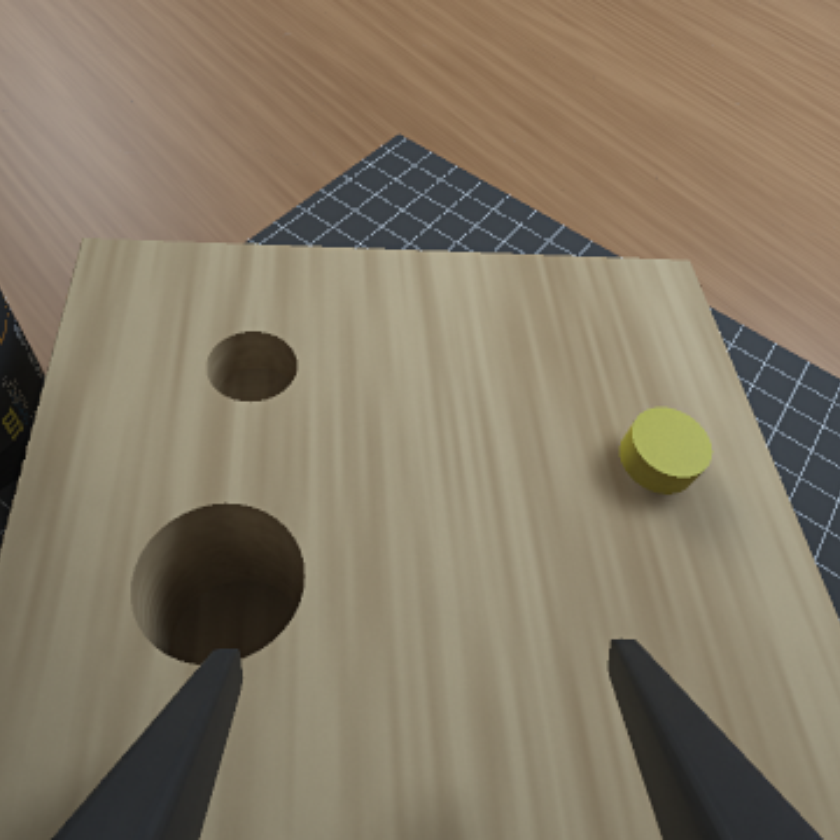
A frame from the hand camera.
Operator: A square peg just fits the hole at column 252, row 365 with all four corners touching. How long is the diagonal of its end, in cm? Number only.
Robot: 2
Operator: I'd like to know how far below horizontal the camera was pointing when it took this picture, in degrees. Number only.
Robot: 55
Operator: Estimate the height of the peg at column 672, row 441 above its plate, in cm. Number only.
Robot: 1
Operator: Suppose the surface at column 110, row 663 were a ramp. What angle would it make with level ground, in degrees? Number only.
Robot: 0
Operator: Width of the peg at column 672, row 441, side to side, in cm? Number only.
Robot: 2
